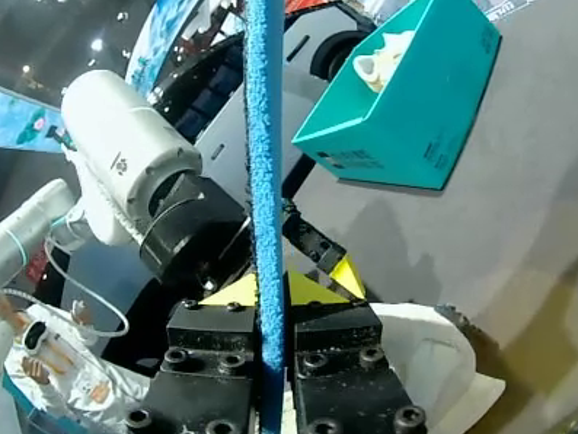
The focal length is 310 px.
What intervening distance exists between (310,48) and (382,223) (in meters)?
2.539

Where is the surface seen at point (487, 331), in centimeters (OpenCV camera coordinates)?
(16.0, 10.2, 20.4)

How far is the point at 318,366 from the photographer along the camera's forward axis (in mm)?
72

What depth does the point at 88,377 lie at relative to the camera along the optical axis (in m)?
1.018

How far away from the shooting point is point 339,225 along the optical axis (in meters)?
0.568

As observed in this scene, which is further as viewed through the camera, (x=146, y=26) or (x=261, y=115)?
(x=146, y=26)

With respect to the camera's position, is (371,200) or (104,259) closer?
(371,200)

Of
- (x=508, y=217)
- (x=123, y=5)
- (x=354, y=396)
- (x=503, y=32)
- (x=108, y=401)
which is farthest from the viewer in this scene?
(x=123, y=5)

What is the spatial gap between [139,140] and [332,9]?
9.790ft

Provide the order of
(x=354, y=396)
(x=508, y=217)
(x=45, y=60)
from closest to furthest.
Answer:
(x=354, y=396) < (x=508, y=217) < (x=45, y=60)

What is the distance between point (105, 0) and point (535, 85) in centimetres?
685.6

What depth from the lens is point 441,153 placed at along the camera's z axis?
346mm

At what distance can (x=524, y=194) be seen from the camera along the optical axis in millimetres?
231

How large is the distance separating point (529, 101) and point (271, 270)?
369mm

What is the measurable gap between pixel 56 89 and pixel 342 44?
5.834 metres

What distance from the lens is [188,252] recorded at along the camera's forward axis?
0.206 metres

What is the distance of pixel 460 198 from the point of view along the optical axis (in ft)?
1.044

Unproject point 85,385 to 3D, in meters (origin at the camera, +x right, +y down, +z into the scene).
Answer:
(-0.850, 0.789, 0.984)

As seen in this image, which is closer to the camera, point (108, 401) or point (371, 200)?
point (371, 200)

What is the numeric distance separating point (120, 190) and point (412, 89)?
0.335 metres

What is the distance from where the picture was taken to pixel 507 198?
0.251 meters

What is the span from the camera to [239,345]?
7.8 cm

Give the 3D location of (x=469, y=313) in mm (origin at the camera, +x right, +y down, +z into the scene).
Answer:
(157, 92, 230)
